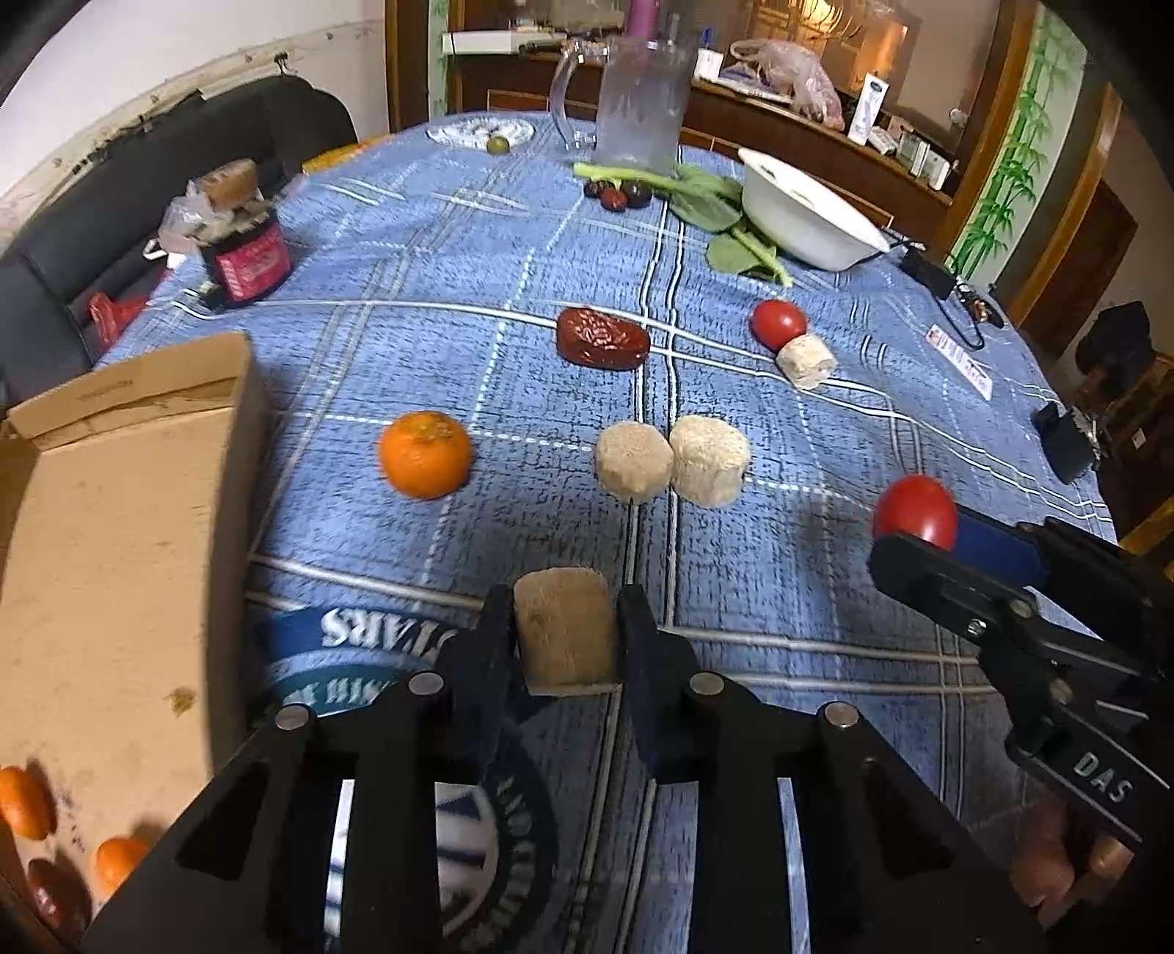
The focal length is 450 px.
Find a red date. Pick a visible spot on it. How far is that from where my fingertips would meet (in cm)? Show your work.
Where the fingertips would meet: at (564, 599), depth ≈ 13.1 cm
Red date: at (602, 340), depth ≈ 19.1 cm
Ahead = object depth − fingertip depth = 19.1 − 13.1 = 6.0 cm
Right of the fingertips ≈ 1.7 cm
Down from the fingertips ≈ -9.7 cm
Distance = √(ahead² + right² + down²) = √(6.0² + 1.7² + (-9.7)²) = 11.5 cm
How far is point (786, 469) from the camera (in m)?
0.185
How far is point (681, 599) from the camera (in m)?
0.150
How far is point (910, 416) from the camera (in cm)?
21.8
